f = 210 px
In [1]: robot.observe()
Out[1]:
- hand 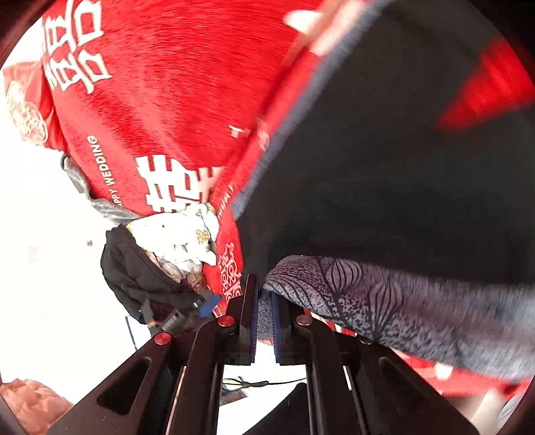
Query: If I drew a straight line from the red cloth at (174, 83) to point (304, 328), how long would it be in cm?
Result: Approximately 38.4 centimeters.
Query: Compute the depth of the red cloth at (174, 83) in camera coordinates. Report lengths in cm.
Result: Close to 26.6 centimeters.
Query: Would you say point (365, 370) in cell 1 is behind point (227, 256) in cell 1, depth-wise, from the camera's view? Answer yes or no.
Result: no
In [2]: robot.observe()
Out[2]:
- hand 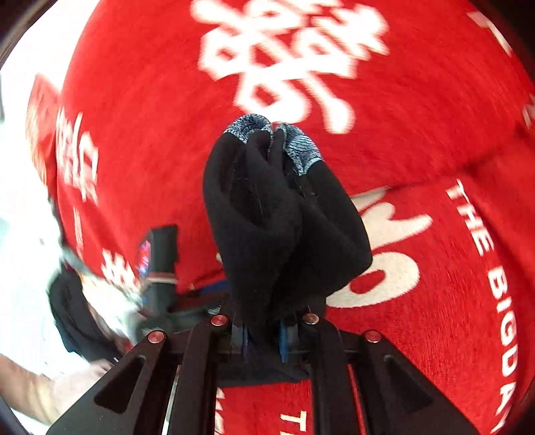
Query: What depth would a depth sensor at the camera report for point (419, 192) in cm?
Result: The depth is 20.6 centimeters.
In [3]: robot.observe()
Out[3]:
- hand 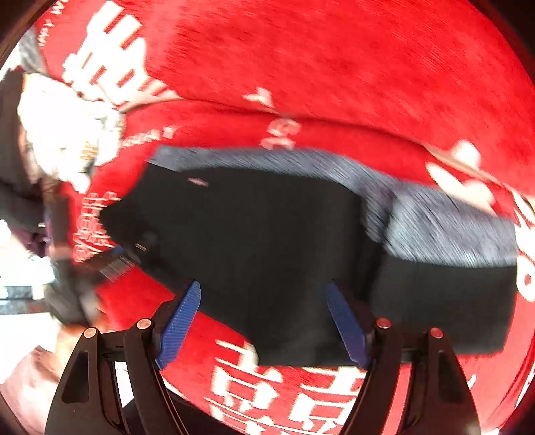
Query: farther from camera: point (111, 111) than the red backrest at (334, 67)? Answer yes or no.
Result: yes
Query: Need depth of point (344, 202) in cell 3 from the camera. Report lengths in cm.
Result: Approximately 18.0 centimeters.
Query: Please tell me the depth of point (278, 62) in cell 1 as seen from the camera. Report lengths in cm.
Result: Close to 24.2 centimeters.
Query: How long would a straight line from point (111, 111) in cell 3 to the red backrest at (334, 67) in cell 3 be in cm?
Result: Just about 47.9 centimeters.
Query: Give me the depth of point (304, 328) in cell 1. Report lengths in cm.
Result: Roughly 7.2 centimeters from the viewpoint.
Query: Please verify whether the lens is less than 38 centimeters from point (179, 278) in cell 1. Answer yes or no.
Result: no
